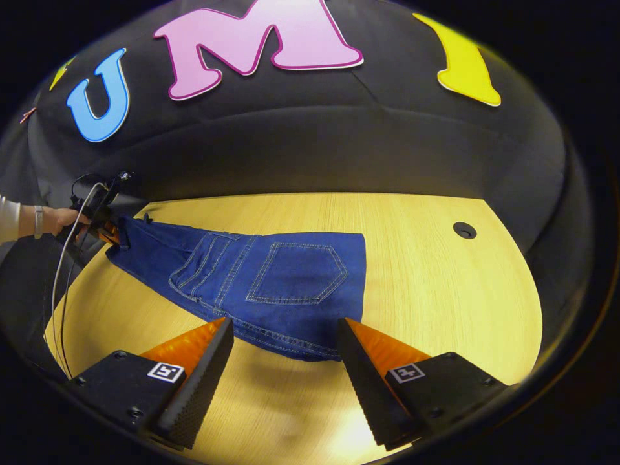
Of the two, the wooden table near (443, 290) and the point at (434, 180), which one is farther back?
The point at (434, 180).
Compared with the jeans near (263, 277), is the point at (394, 327) closer to the camera? Yes or no?
Yes.
how much behind the point at (260, 337) is the point at (155, 196)
No need to be exact.
0.30 metres.
